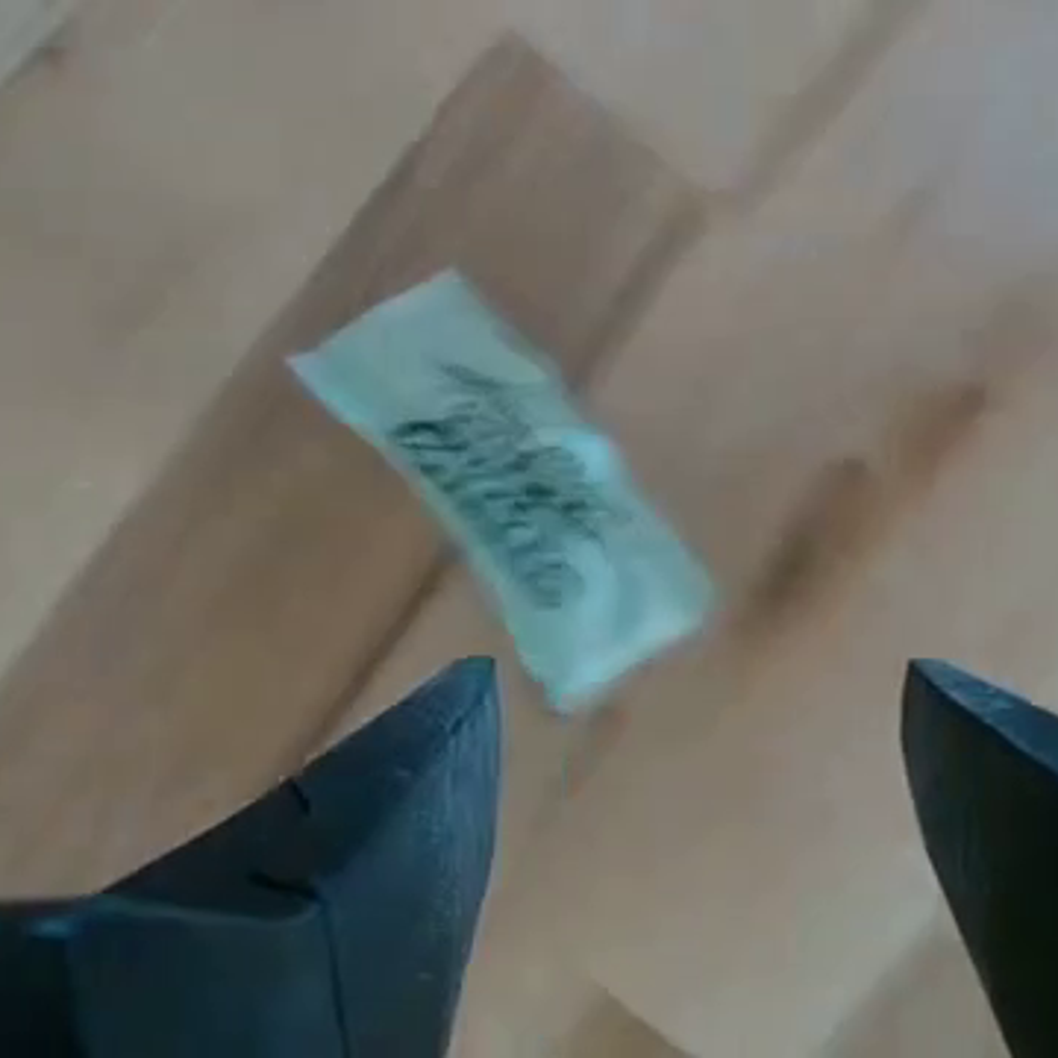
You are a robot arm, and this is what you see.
the thin packet size along longest axis:
6 centimetres
